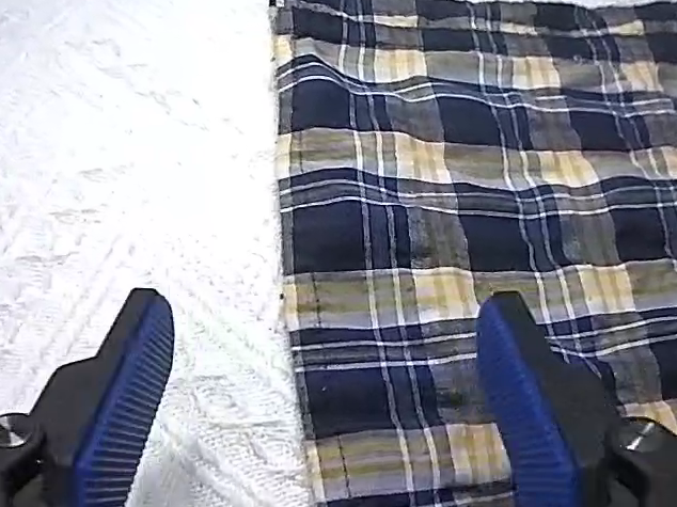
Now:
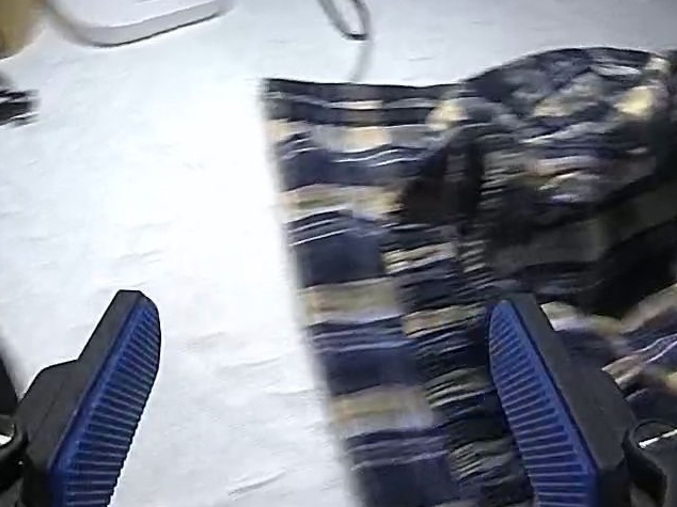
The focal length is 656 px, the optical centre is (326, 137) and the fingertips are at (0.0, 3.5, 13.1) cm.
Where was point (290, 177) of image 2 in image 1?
[295, 114]
